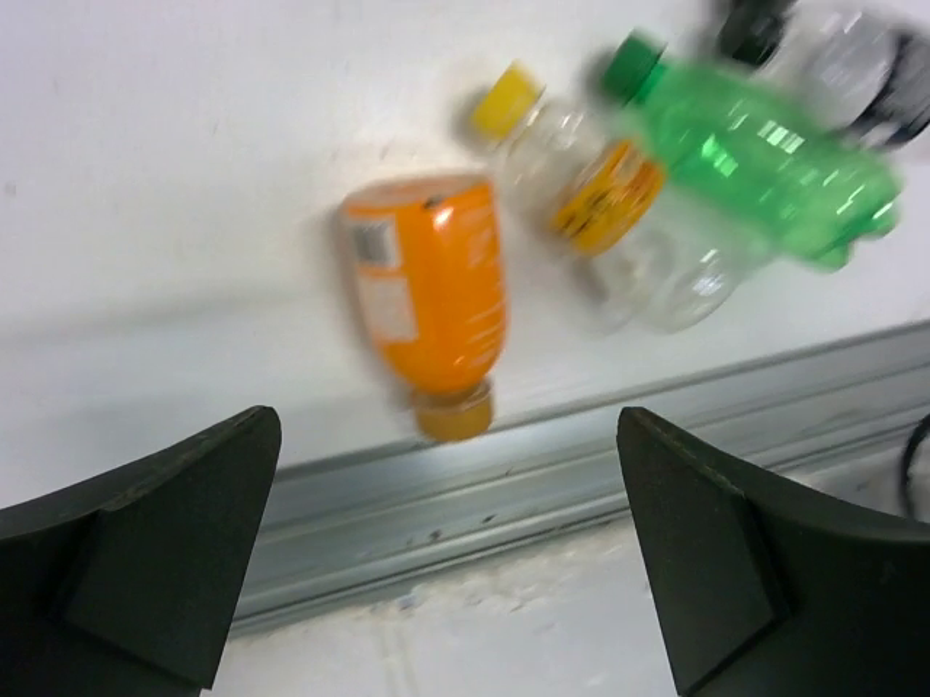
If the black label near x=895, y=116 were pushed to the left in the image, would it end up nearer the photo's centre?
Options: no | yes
yes
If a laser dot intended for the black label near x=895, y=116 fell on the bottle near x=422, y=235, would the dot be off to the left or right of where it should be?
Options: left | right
left
